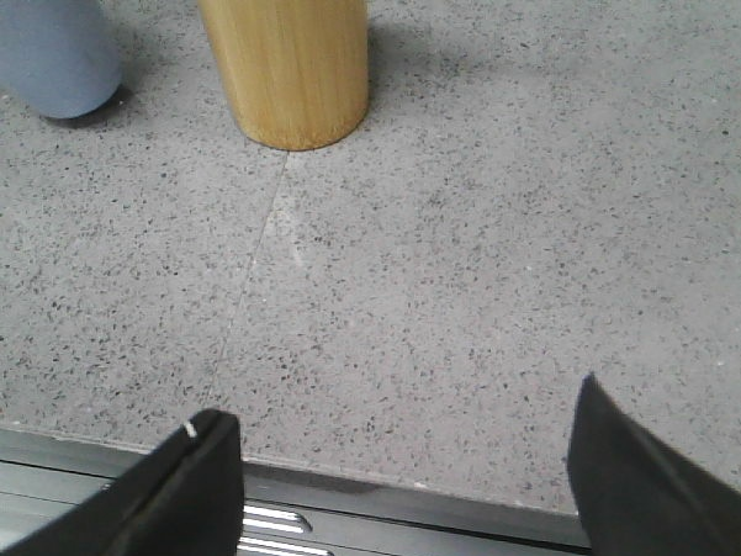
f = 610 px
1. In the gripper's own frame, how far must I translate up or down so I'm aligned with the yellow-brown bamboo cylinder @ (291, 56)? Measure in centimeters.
7.0 up
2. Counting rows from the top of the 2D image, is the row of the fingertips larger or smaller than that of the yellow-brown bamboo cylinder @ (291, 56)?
larger
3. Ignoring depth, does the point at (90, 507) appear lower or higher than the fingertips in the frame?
lower
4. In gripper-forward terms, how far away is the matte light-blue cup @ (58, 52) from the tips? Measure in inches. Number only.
8.7
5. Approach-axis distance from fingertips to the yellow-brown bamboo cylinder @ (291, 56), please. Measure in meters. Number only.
0.202
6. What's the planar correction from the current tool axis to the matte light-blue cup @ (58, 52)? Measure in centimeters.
16.7 left; 7.1 up
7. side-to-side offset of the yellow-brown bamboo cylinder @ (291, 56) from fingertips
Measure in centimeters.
5.0 left
